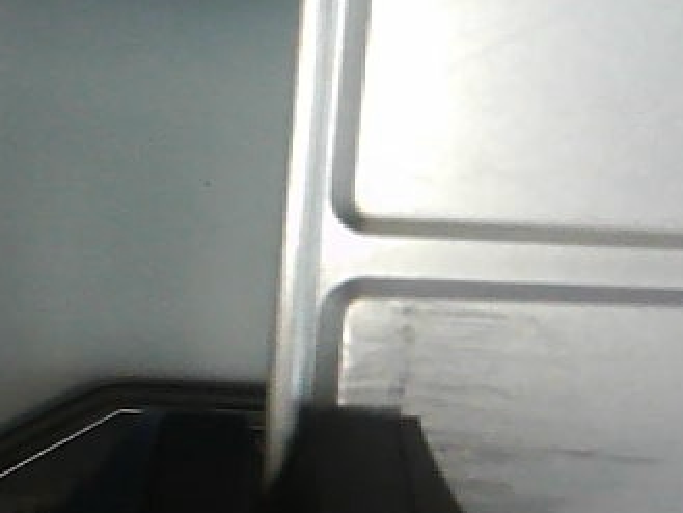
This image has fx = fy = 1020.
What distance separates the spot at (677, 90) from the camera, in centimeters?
13.4 cm or so.

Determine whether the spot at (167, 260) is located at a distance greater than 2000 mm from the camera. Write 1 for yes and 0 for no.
0

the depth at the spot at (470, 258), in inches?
Somewhere near 5.2 in.

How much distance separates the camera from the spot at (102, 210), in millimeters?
It's about 899 mm away.

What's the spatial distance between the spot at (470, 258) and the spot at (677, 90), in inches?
They're about 1.3 in apart.

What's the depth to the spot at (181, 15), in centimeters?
The spot at (181, 15) sits about 91.4 cm away.

